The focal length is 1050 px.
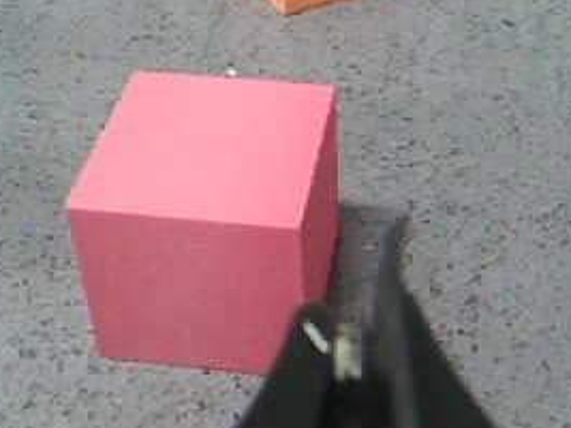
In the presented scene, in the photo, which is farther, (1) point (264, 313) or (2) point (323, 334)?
(1) point (264, 313)

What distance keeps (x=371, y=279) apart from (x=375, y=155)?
5.9cm

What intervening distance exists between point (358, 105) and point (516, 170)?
0.066m

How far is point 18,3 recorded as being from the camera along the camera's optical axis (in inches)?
18.06

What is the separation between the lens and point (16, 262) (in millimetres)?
346

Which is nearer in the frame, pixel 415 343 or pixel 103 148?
pixel 415 343

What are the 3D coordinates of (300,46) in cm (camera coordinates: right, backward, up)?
(0.6, -42.6, 6.8)

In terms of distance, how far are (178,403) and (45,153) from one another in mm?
124

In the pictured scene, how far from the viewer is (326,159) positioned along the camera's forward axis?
0.985 feet

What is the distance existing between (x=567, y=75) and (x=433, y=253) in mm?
111

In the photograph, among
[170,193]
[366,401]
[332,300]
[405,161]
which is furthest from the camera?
[405,161]

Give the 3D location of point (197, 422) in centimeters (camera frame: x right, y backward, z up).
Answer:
(-2.4, -29.7, -5.6)

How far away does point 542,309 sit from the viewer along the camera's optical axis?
12.54 inches

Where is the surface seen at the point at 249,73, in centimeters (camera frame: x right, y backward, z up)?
(-1.4, -41.3, 5.5)

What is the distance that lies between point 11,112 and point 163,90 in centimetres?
11.7

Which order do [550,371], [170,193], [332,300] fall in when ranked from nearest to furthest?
[170,193], [550,371], [332,300]

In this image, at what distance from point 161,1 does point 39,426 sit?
21.6 centimetres

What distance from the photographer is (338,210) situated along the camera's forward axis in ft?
1.161

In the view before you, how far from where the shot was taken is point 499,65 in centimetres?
40.9

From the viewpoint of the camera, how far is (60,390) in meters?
0.308

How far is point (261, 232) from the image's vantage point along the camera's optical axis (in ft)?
0.876

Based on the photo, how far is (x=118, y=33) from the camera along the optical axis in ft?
1.438

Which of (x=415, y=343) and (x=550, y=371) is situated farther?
(x=550, y=371)
